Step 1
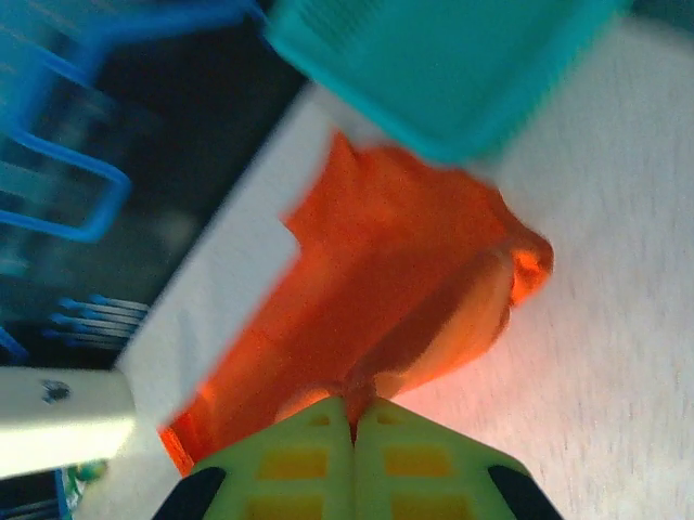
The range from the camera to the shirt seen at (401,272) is 44.2cm.
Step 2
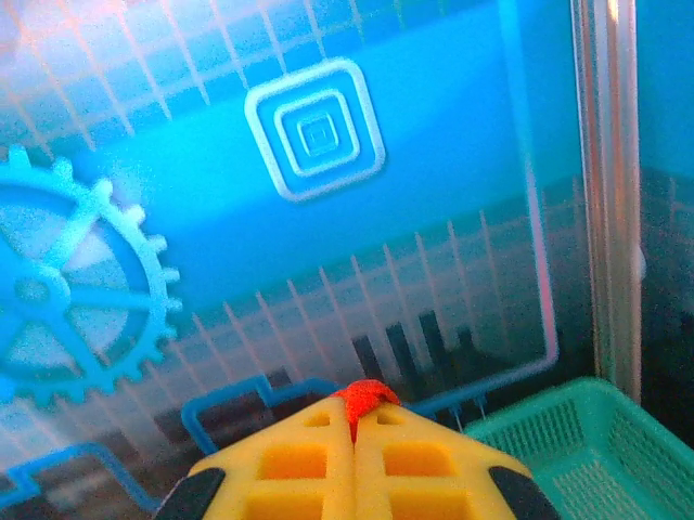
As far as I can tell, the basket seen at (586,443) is 58.8cm from the camera.
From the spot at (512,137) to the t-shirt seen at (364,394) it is 41.5cm.
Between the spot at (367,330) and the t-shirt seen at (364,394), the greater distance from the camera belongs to the spot at (367,330).
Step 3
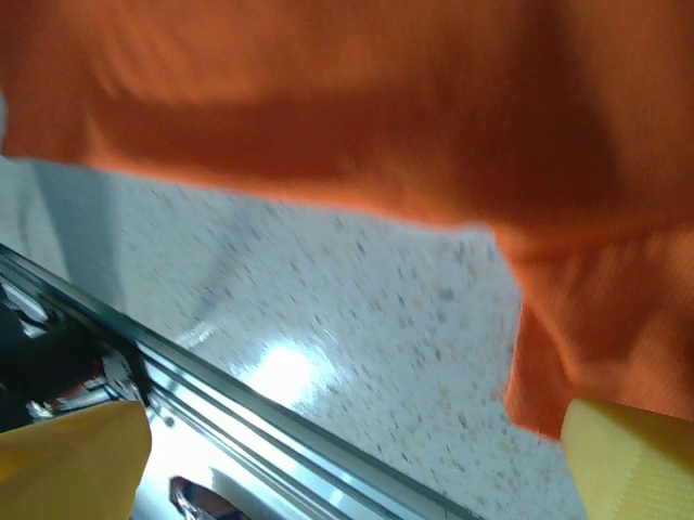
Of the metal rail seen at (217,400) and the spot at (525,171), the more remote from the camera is the metal rail seen at (217,400).
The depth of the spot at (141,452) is 9.1cm.
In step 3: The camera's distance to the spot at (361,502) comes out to 22.0cm.
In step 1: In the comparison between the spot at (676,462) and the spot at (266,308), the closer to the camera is the spot at (676,462).
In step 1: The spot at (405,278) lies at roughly 43.8cm from the camera.
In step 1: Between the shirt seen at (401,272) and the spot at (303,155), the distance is 25.6cm.
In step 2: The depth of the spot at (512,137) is 43.4cm.
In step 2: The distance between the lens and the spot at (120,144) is 38.4cm.
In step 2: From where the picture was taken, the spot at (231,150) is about 40.1cm away.
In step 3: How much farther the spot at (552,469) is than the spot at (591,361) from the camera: 2.5cm.
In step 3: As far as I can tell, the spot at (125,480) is 8.5cm from the camera.
